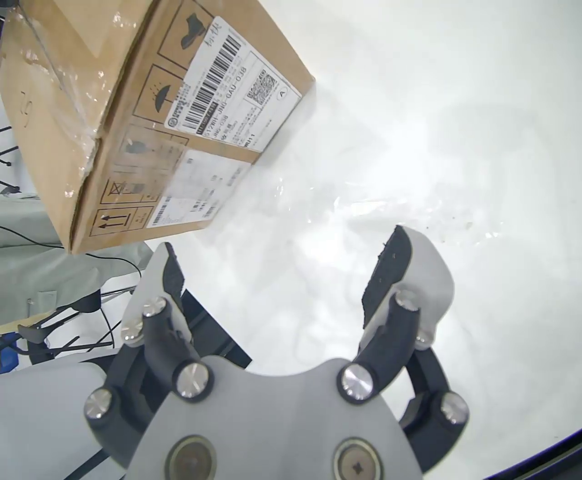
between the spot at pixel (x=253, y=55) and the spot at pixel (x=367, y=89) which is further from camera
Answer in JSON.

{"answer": "spot at pixel (x=367, y=89)"}

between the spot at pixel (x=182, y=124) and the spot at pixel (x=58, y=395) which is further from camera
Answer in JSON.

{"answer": "spot at pixel (x=58, y=395)"}

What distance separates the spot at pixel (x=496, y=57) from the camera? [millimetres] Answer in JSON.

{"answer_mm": 153}

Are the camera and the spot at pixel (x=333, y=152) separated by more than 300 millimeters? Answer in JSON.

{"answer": false}

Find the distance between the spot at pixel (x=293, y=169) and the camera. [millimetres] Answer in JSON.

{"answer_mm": 244}

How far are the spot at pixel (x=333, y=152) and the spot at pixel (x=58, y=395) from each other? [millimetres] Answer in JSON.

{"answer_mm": 526}

